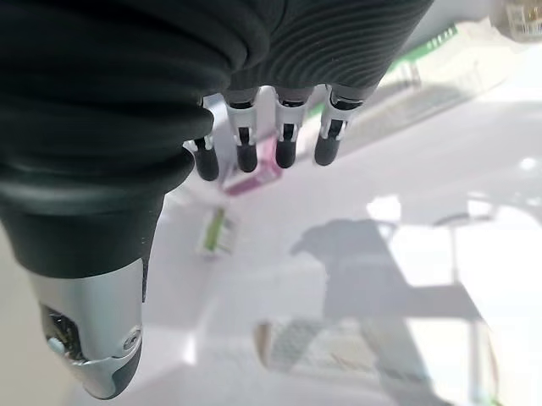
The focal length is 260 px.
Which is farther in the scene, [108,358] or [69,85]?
[108,358]

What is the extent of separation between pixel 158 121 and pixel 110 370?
7.2 cm

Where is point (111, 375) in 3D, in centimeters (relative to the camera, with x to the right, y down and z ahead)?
(-4.5, 4.9, 7.6)

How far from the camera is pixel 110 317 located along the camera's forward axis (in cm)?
6.6

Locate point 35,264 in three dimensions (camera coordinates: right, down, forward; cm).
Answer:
(-4.8, 1.2, 5.4)

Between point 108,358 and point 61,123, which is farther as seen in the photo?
point 108,358

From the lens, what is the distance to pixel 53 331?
0.209ft

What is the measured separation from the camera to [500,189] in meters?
0.18

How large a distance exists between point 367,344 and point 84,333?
0.18 m

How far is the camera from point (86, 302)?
60 millimetres

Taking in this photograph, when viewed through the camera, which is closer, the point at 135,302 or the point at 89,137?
the point at 89,137

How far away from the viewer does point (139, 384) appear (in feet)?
0.95

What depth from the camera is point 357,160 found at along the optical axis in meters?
0.27

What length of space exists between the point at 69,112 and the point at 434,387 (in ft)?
0.69

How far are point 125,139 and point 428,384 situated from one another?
202 millimetres

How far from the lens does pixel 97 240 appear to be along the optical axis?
0.05 meters

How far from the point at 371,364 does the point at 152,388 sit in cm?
24.7

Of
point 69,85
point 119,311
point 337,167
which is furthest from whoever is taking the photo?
point 337,167

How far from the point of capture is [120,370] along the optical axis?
7.8 centimetres

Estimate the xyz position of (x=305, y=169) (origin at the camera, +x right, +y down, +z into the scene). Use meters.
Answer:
(0.046, -0.044, 0.319)

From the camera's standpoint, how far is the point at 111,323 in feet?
0.22

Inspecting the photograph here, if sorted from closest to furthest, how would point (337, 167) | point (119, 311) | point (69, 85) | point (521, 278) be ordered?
point (69, 85) → point (119, 311) → point (521, 278) → point (337, 167)

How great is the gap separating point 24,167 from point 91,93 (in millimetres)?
17
